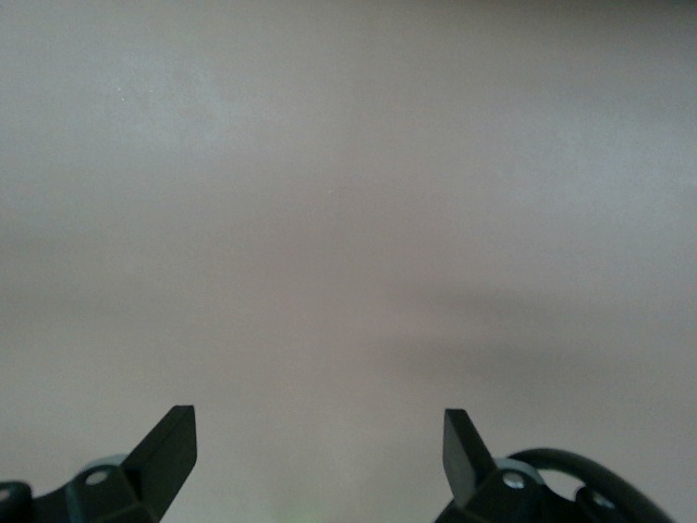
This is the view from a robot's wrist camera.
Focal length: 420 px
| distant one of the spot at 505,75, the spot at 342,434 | spot at 342,434 |
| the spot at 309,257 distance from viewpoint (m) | 0.59 |
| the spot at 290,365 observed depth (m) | 0.62 |
